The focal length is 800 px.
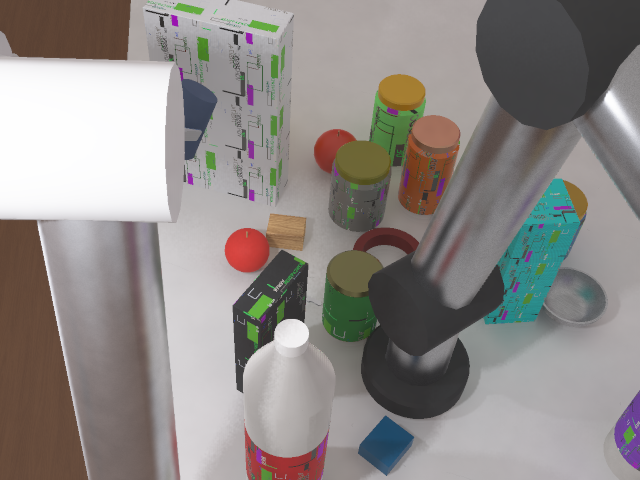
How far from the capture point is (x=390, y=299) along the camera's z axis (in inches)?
34.70

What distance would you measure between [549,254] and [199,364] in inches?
18.17

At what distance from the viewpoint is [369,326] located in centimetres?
105.0

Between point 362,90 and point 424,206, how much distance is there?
303 millimetres

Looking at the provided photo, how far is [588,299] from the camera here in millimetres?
1123

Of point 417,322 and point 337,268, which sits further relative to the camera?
point 337,268

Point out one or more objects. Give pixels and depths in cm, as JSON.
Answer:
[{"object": "box", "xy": [268, 307], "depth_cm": 87.2}, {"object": "block", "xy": [286, 231], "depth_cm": 114.3}]

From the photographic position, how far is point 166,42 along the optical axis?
40.82 inches

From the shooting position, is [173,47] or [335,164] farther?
[335,164]

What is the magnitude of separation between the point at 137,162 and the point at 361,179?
675mm

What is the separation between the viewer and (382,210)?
3.858ft

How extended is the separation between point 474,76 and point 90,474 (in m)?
1.03

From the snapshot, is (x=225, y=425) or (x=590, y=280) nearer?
(x=225, y=425)

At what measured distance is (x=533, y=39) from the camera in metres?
0.54

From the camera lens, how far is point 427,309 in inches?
33.09

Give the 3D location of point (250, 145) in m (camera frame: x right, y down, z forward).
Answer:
(-0.098, -0.133, 1.131)

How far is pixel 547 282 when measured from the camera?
1035mm

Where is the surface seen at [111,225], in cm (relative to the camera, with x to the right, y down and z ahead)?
(-12.7, -0.9, 49.1)
